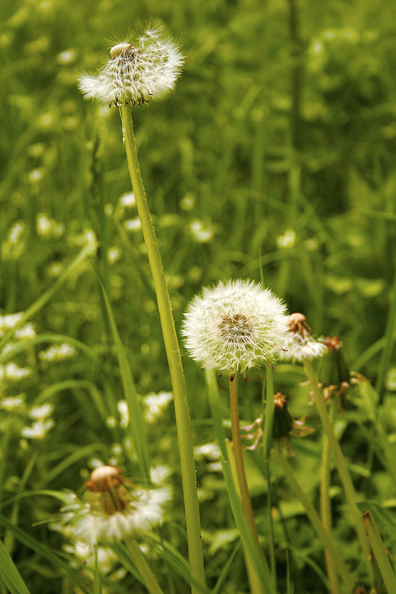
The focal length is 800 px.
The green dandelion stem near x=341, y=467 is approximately 4 mm in width.
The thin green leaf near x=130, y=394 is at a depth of 337 mm.
